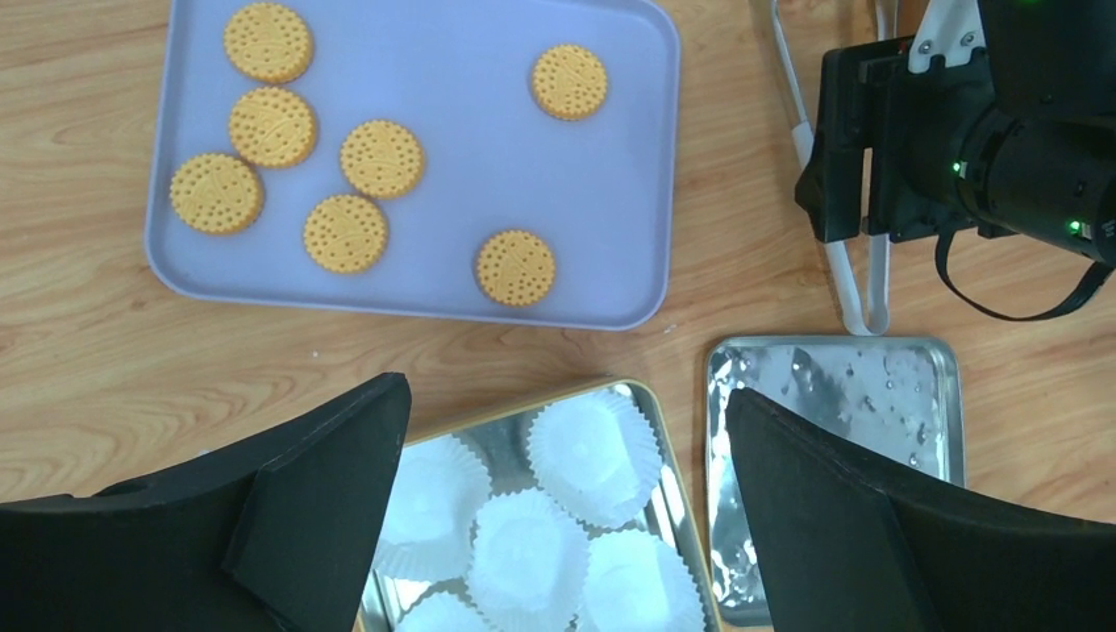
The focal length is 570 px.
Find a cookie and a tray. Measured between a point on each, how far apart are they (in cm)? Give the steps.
Cookie: at (517, 257), depth ≈ 35.0 cm
Tray: at (424, 62), depth ≈ 35.7 cm
Offset in the image plane ≈ 13.8 cm
Depth offset = 35.7 - 35.0 = 0.7 cm
Distance = sqrt(offset in the image plane^2 + depth offset^2) = sqrt(13.8^2 + 0.7^2) = 13.8 cm
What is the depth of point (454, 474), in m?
0.325
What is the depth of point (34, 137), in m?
0.323
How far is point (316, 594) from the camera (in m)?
0.098
